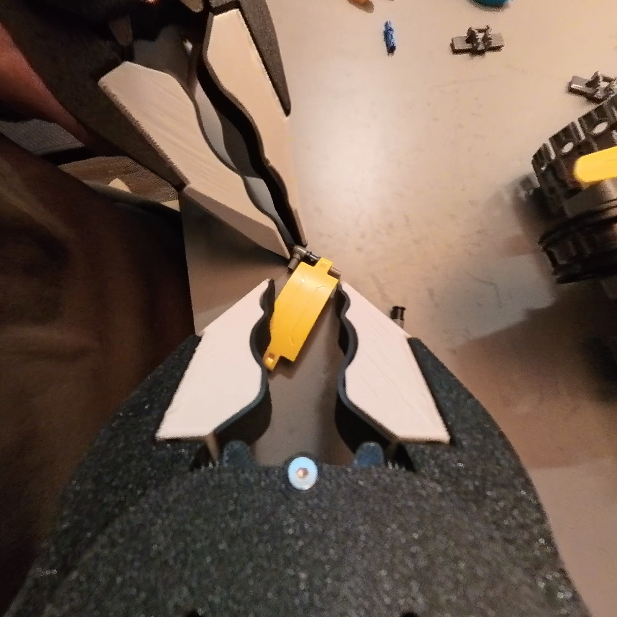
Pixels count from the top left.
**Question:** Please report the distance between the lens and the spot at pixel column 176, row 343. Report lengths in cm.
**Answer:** approximately 15.4 cm

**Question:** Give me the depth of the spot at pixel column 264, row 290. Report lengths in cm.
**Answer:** approximately 12.1 cm

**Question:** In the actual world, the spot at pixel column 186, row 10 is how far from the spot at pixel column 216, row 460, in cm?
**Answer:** approximately 15.8 cm

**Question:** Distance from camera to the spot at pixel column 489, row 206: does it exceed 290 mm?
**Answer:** no

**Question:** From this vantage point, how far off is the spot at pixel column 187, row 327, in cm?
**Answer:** approximately 15.8 cm

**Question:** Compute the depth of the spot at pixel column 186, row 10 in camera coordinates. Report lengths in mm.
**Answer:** approximately 100 mm

